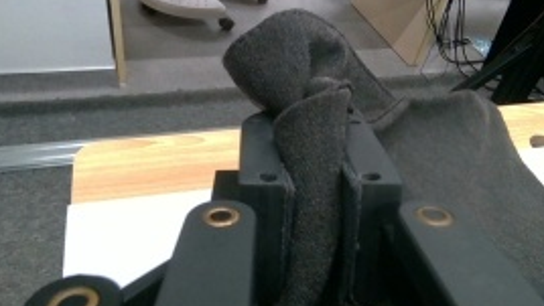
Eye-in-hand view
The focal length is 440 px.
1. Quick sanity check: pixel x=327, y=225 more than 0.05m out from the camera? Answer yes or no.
yes
